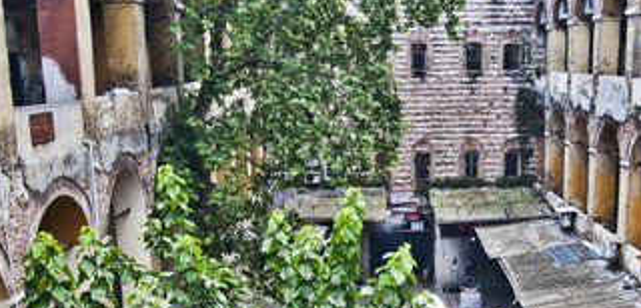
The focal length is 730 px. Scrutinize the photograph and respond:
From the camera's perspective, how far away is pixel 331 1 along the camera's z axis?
1507 centimetres

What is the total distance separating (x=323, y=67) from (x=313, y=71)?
1.68ft

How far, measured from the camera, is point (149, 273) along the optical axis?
7069 mm

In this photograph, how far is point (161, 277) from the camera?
23.1 feet

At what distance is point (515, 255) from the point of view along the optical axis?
20.9 m

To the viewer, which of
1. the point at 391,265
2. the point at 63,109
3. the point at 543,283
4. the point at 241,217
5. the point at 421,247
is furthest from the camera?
the point at 421,247

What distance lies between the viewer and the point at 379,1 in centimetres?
1500

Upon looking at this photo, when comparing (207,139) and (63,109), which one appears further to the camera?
(207,139)

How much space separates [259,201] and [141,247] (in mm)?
3110

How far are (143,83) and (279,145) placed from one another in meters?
3.38

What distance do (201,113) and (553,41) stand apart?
1359 cm

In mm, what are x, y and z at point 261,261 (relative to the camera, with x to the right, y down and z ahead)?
(-1211, 2272, 15574)

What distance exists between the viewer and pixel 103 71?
54.4ft

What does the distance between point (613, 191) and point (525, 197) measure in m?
5.40

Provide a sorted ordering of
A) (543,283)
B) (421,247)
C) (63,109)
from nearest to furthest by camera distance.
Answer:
1. (63,109)
2. (543,283)
3. (421,247)

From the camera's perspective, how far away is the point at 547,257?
20.2 m

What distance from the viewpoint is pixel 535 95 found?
2650 centimetres

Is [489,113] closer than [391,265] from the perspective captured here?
No

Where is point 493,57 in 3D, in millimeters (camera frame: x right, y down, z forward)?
(6442, -3580, 26870)

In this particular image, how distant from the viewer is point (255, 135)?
14.8 metres

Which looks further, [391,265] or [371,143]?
[371,143]

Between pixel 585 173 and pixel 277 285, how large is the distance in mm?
17942

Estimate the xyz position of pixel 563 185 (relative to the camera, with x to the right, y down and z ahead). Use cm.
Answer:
(804, 102, 2353)
